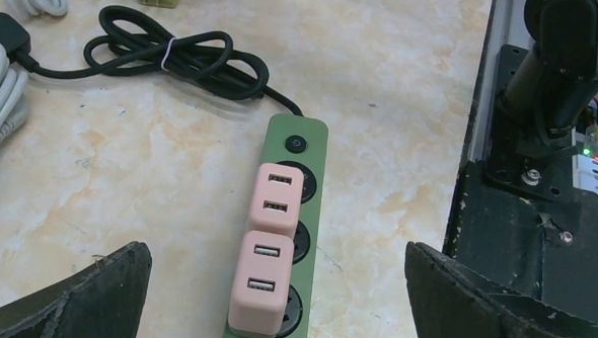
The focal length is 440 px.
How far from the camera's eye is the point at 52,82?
1.201 feet

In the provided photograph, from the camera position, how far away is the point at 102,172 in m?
0.316

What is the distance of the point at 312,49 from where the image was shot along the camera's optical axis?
44.5cm

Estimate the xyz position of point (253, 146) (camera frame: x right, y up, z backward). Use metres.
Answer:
(-0.037, 0.018, -0.353)

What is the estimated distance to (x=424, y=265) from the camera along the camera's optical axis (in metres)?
0.129

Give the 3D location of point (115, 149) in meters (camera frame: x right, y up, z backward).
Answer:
(-0.142, 0.015, -0.331)

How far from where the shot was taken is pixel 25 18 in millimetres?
413

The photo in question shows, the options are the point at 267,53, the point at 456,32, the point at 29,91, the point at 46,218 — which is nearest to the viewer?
the point at 46,218

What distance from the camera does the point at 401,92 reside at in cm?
42.2

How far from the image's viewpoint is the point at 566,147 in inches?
15.19

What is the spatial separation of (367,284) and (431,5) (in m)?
0.375

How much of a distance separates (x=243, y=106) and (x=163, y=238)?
0.465 ft

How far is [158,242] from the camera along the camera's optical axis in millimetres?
287

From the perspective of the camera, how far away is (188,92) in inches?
14.99

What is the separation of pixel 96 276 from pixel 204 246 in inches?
7.39

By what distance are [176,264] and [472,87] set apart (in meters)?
0.329

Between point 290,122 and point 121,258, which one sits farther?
point 290,122

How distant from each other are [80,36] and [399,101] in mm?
306

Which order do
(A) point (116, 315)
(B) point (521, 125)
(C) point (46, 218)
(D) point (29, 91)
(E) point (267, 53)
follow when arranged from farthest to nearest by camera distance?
1. (E) point (267, 53)
2. (B) point (521, 125)
3. (D) point (29, 91)
4. (C) point (46, 218)
5. (A) point (116, 315)

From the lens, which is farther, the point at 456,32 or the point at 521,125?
the point at 456,32

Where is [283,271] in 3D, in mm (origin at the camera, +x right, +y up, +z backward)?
(-8, -48, -203)

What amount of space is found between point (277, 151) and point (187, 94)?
116 millimetres

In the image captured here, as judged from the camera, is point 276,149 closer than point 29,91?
Yes
